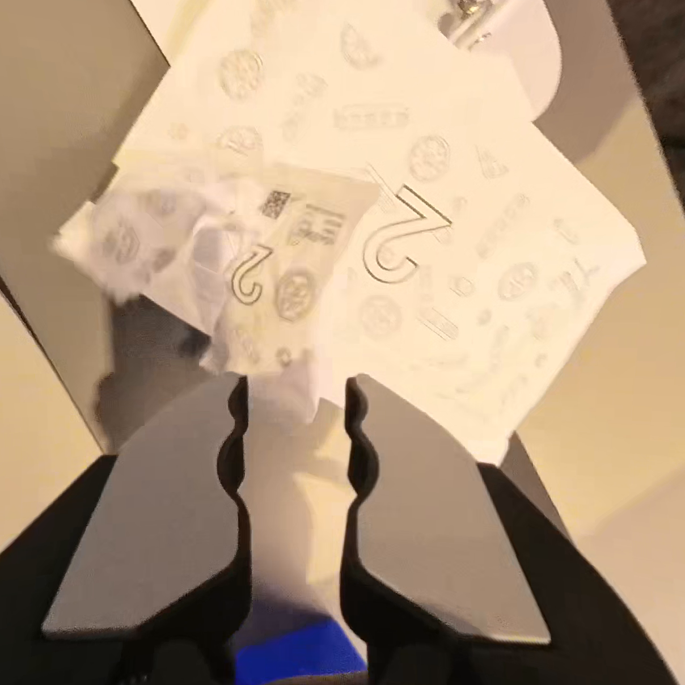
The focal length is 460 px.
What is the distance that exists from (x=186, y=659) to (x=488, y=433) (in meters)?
0.21

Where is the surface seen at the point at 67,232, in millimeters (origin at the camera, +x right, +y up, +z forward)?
(-109, 42, 178)

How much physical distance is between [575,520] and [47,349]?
0.29 meters

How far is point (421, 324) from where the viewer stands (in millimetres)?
221

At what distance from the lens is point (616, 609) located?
6.6 cm

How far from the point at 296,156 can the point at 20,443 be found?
0.563 ft

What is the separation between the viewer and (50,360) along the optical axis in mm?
188

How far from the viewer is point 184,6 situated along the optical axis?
0.20 meters

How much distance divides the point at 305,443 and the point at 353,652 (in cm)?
10.4

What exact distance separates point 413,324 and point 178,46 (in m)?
0.15

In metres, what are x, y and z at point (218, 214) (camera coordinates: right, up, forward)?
(-0.049, 0.047, 0.180)

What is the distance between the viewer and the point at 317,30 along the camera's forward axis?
0.20 m

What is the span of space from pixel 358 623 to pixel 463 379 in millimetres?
171

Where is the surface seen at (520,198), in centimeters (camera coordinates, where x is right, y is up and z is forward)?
(7.7, 6.0, 22.4)

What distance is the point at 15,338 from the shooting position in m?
0.18

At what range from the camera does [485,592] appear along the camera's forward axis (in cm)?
6.6

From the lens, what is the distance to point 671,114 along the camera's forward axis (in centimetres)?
134.4

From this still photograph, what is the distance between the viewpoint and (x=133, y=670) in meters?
0.06
